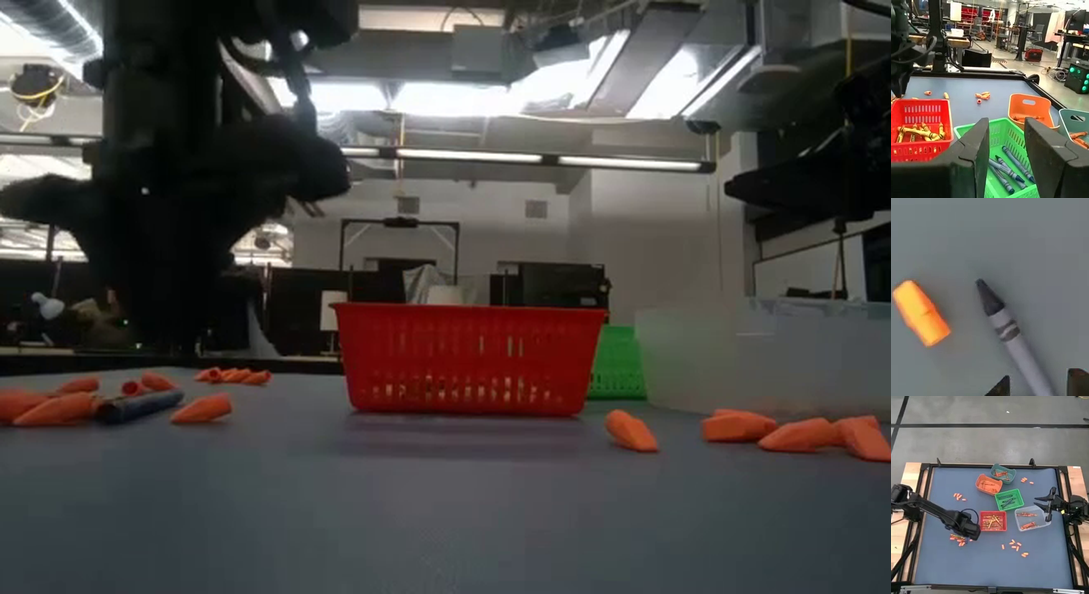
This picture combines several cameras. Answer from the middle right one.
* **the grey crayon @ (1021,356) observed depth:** 13.3 cm
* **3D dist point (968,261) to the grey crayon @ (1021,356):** 4.3 cm
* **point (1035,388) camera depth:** 13.5 cm
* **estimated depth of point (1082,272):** 13.0 cm
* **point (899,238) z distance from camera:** 12.5 cm
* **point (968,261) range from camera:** 12.8 cm
